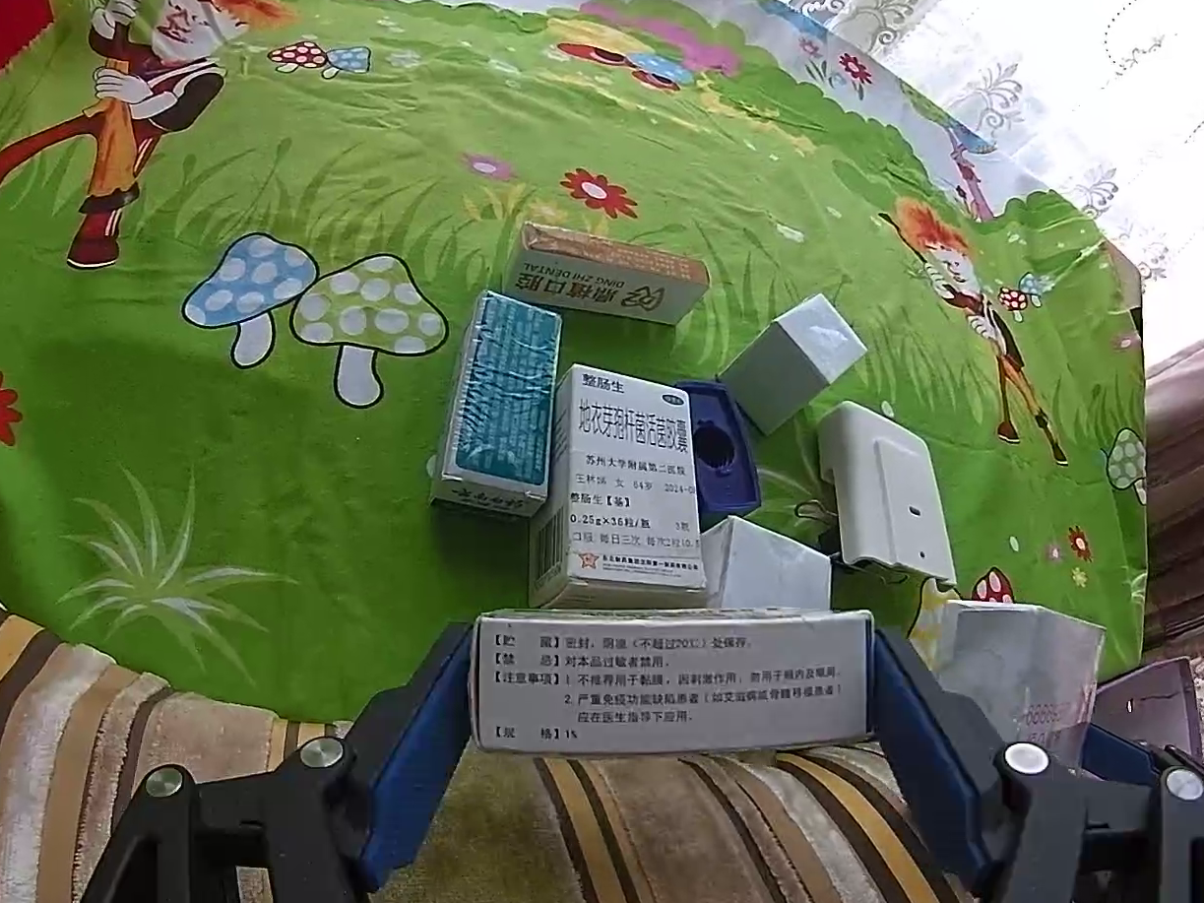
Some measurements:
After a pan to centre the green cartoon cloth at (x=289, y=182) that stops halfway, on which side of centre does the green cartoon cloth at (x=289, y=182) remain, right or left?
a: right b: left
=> b
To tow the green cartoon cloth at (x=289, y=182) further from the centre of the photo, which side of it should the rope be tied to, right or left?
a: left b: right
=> a
